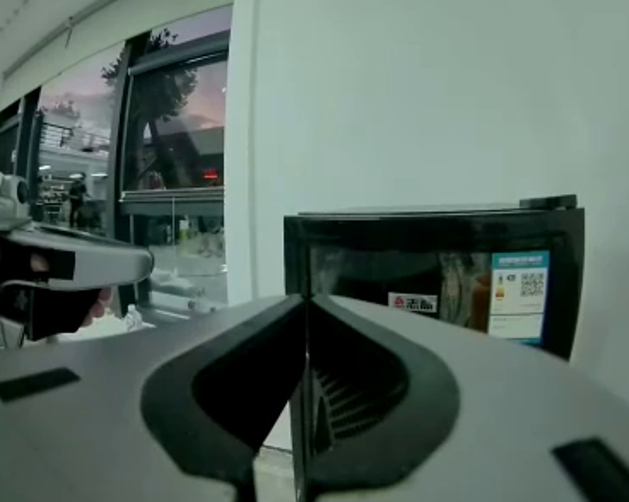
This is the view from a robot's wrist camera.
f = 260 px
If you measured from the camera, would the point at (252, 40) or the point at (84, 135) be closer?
The point at (252, 40)

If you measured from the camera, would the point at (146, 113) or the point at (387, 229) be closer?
The point at (387, 229)

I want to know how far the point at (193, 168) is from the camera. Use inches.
45.1 inches

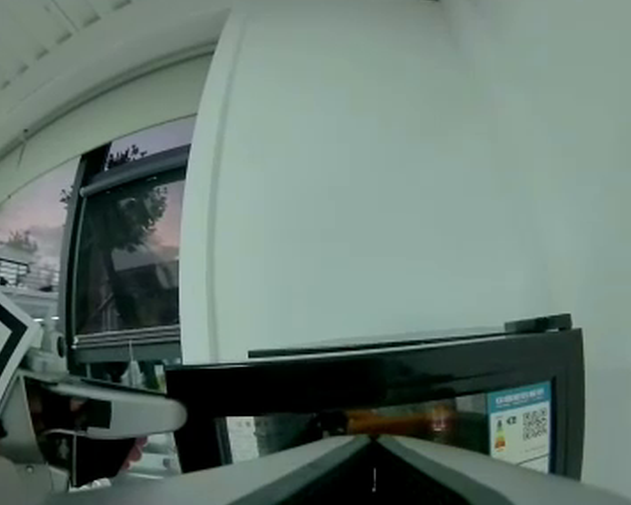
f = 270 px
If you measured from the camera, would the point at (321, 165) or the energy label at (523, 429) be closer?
The energy label at (523, 429)

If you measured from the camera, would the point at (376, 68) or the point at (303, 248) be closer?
The point at (303, 248)

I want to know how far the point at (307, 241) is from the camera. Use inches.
29.3 inches

